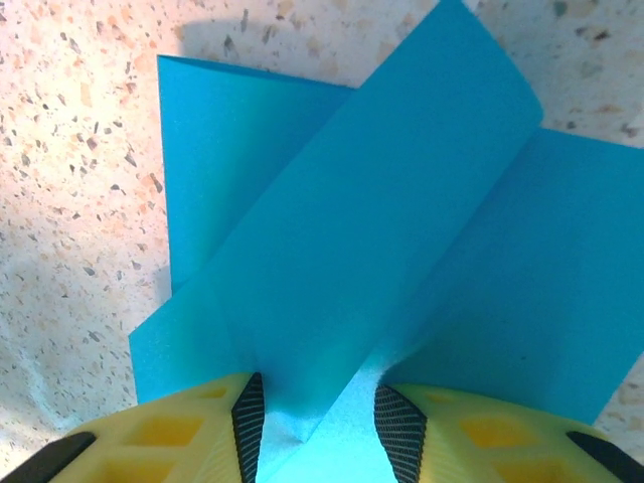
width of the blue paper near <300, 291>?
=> 3.3 cm
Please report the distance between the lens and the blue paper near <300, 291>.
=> 7.8 cm
